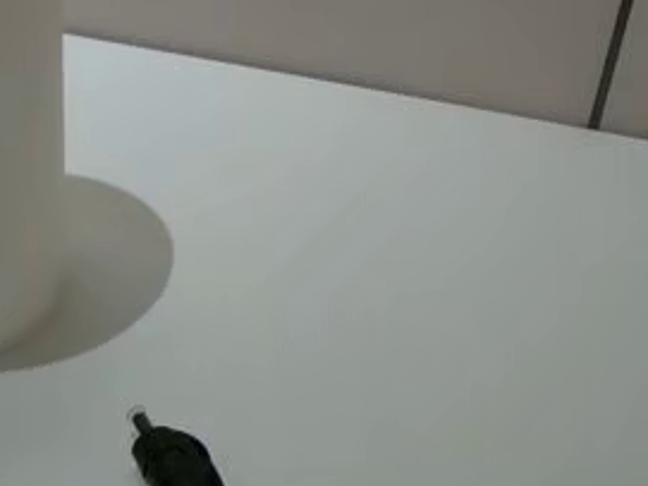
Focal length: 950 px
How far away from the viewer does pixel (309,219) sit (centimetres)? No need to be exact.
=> The camera sees pixel (309,219) at a depth of 33 cm.
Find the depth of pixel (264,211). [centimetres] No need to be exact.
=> Pixel (264,211) lies at roughly 33 cm from the camera.
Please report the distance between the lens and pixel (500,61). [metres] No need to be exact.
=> In camera coordinates, pixel (500,61) has a depth of 0.36 m.
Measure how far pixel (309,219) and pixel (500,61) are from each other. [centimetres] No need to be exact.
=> From pixel (309,219) to pixel (500,61) it is 10 cm.
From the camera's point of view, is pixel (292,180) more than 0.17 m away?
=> yes
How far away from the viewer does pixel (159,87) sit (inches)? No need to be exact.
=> Seen from the camera, pixel (159,87) lies at a depth of 15 in.
